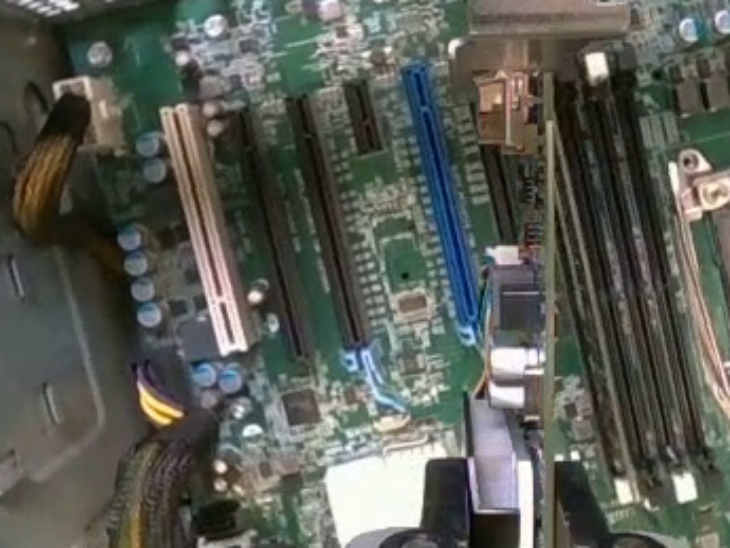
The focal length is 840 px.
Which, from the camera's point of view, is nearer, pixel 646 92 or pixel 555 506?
pixel 555 506

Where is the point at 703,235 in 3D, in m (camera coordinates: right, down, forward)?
(0.120, -0.013, 0.285)

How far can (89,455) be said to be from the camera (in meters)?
0.267

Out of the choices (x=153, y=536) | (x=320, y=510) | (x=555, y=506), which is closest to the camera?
(x=555, y=506)

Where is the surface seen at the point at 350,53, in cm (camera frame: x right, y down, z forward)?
(-0.5, -7.6, 28.7)

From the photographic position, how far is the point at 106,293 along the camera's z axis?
0.971 feet

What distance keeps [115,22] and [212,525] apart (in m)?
0.181

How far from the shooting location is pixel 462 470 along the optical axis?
140 mm

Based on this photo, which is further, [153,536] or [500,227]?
[500,227]

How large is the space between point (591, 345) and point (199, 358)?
0.137m

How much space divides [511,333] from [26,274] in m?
0.164

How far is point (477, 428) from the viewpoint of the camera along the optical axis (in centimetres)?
14.8

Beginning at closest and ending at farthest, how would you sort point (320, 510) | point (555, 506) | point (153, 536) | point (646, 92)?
point (555, 506)
point (153, 536)
point (646, 92)
point (320, 510)

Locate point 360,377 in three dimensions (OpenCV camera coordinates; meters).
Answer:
(-0.001, 0.037, 0.300)

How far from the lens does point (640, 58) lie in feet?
0.916

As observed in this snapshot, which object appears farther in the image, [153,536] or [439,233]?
[439,233]

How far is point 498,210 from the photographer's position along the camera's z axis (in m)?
0.282

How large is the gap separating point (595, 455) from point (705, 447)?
3.9cm

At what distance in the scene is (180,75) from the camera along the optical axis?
0.957 ft

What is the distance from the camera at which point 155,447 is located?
235 mm

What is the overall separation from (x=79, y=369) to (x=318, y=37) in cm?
13.5

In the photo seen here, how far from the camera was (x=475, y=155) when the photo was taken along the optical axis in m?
0.287

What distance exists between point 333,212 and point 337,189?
1.1 centimetres
